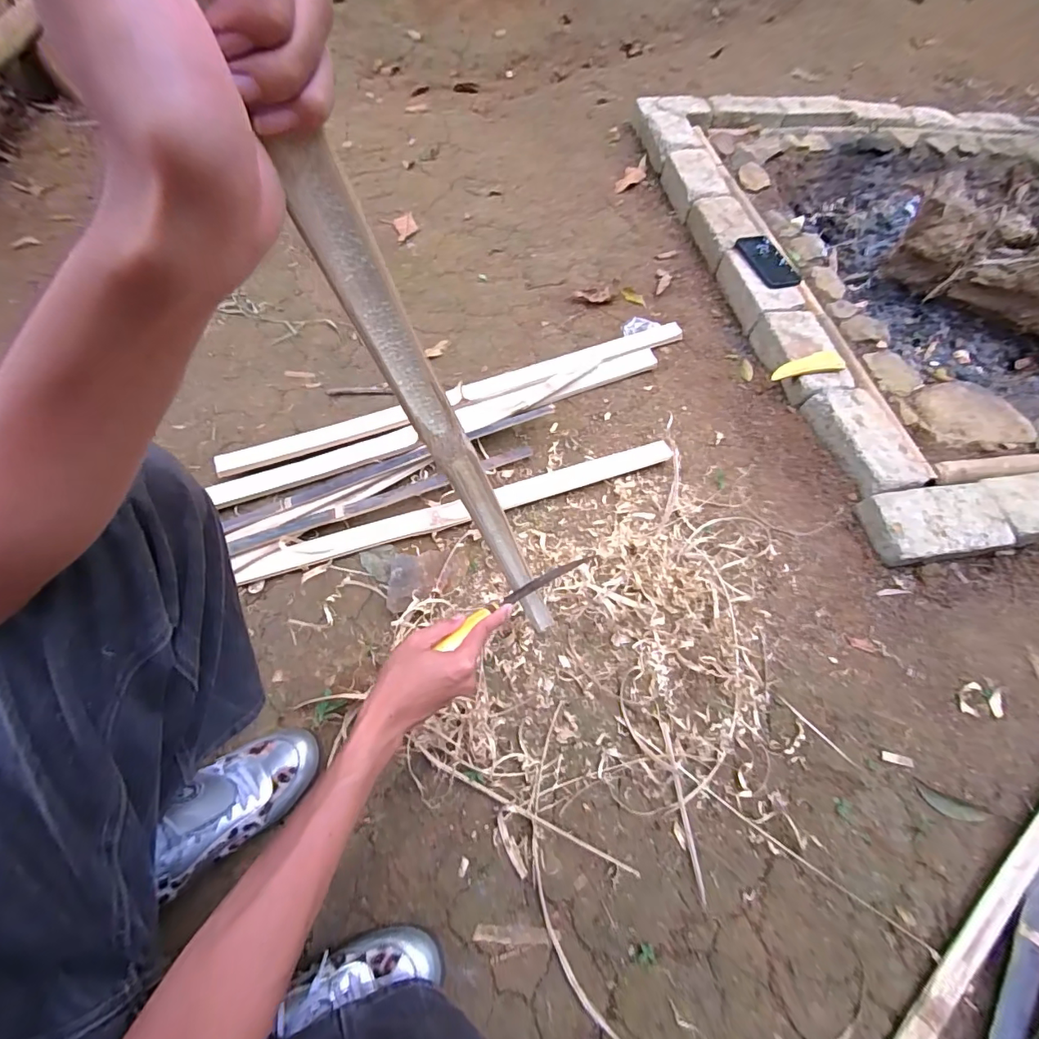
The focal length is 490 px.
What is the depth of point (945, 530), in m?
0.736
